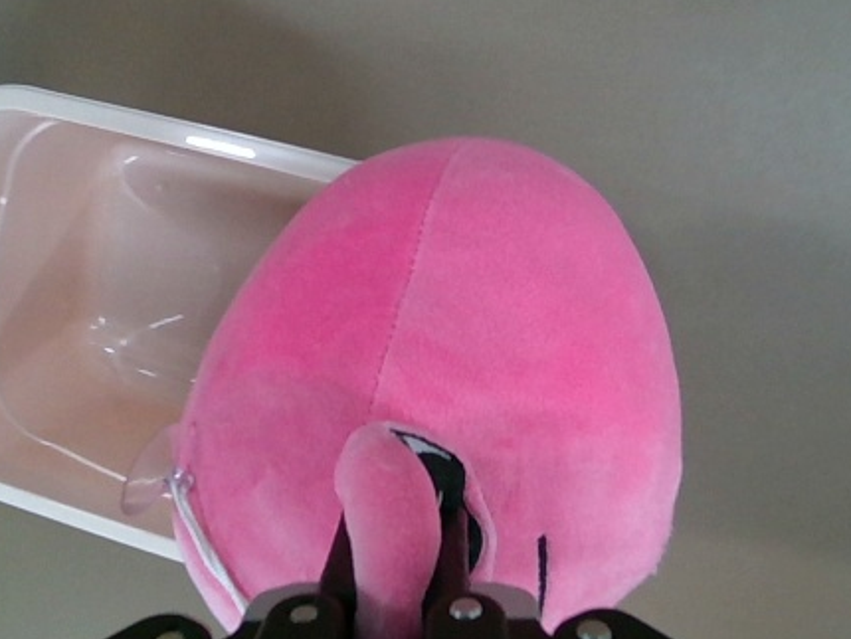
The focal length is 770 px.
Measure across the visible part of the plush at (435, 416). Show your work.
Physical size ≈ 14.9 cm
Edges: (194, 578), (648, 275)
Size in the image = √((648 − 194)² + (578 − 275)²) = 546 px
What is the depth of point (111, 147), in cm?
52.1
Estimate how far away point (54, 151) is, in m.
0.472
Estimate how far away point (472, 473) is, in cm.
16.7
